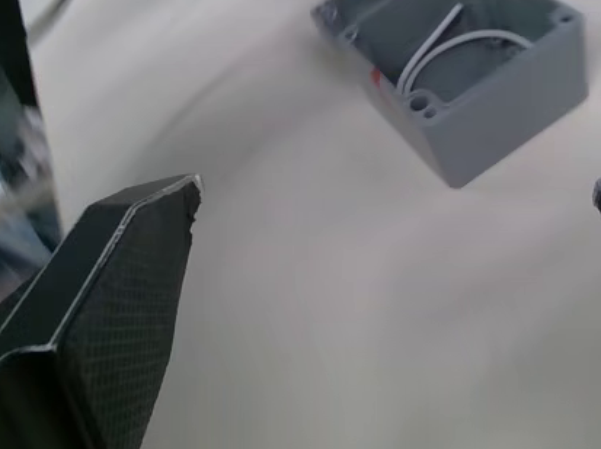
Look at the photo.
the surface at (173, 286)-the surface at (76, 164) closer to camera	The surface at (173, 286).
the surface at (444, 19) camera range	253 mm.
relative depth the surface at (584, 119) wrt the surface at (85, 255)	143 mm.
